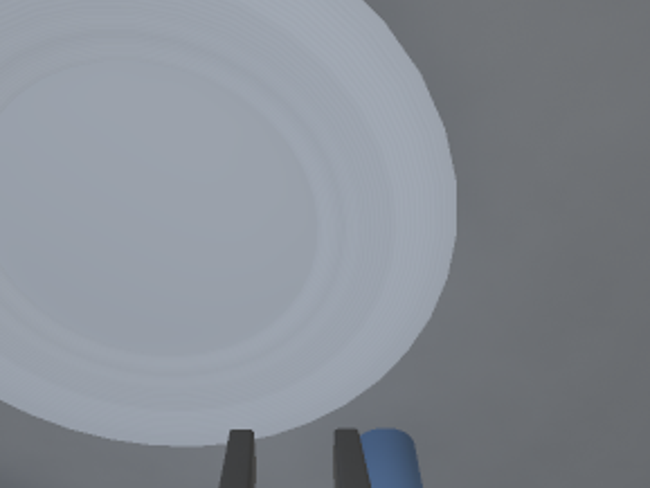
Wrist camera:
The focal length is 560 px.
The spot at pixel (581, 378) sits 7.4 in from the gripper's fingertips.
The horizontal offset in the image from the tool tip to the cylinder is 1.9 in right.
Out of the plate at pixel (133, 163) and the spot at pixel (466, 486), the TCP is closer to the plate at pixel (133, 163).
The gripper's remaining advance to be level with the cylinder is 2.8 in.
